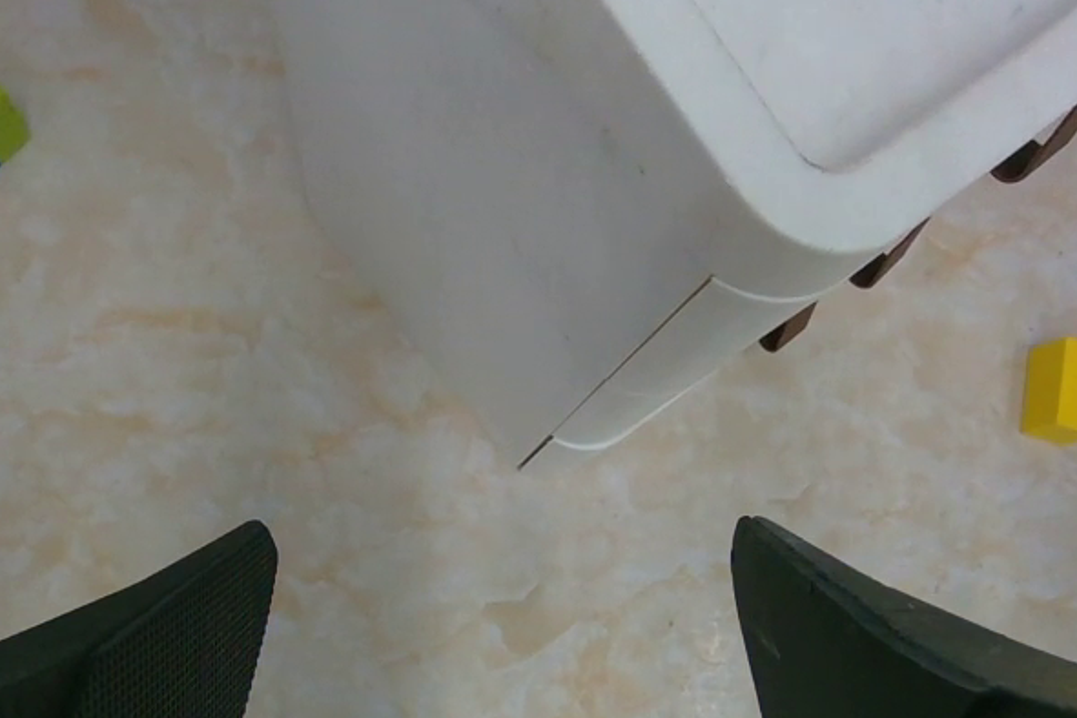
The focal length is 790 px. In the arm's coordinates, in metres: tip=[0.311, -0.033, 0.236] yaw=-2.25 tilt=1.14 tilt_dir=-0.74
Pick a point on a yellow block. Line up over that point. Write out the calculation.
Yellow block: pixel (1066, 363)
Going straight down, the gripper lands at: (433, 602)
Error right in the picture: about 0.323 m
Error up in the picture: about 0.123 m
Picture right, in the arm's axes = (cos(yaw), sin(yaw)) = (cos(-2.25), sin(-2.25)) = (-0.628, -0.778)
Picture up, in the arm's axes = (-sin(yaw), cos(yaw)) = (0.778, -0.628)
Move = error right * picture right + error up * picture up = 0.323 * (-0.628, -0.778) + 0.123 * (0.778, -0.628) = (-0.107, -0.329) m
Goal = tip + move = (0.311, -0.033) + (-0.107, -0.329) = (0.204, -0.362) m
Distance to move = sqrt((-0.107)^2 + (-0.329)^2) = 0.346 m
Lined up to begin with (within 0.02 m)? 0.346 >= 0.02, so no
